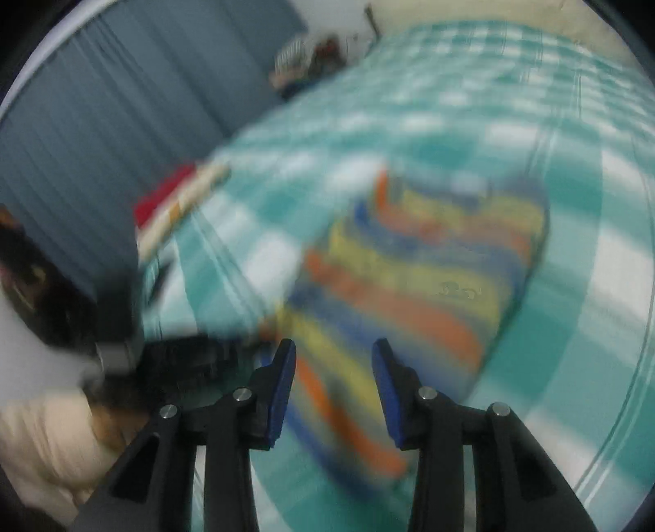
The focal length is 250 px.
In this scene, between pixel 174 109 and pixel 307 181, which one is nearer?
pixel 307 181

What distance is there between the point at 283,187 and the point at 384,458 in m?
0.404

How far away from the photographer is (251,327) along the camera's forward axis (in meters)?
0.253

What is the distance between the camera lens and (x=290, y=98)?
159.9cm

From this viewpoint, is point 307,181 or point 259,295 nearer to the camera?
point 259,295

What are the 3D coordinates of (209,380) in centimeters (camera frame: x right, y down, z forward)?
(-8.4, 6.8, 15.2)

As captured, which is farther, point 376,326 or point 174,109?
point 174,109

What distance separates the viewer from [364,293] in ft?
0.687

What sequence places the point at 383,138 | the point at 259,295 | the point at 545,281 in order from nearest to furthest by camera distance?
the point at 545,281 < the point at 259,295 < the point at 383,138

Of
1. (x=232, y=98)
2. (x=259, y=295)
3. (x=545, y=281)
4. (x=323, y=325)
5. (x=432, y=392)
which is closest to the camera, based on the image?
(x=432, y=392)

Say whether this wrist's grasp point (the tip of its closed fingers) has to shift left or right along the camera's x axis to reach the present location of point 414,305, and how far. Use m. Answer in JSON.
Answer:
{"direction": "right", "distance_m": 0.061}

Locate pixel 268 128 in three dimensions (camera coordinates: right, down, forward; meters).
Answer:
(-0.239, -0.583, 0.816)

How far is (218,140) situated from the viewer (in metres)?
1.526

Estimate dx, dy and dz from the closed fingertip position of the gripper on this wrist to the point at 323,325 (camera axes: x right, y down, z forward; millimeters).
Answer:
(-8, 0, 80)

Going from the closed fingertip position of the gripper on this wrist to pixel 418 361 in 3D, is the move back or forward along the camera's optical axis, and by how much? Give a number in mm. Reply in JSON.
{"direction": "forward", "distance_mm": 27}

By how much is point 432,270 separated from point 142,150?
75.65 inches

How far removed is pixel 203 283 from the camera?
0.349m

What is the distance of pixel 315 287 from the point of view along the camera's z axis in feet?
0.782

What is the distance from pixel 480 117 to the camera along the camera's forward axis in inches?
11.24

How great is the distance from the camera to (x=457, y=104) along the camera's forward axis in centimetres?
35.8

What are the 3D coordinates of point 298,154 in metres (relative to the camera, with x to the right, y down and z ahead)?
(-0.069, -0.263, 0.474)

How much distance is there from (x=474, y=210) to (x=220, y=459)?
0.817ft

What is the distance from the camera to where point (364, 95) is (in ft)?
1.952

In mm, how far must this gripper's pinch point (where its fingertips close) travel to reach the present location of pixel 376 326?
66

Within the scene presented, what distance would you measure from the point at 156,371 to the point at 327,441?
13.5cm

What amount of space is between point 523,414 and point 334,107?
80.3 cm

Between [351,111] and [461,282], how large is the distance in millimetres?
562
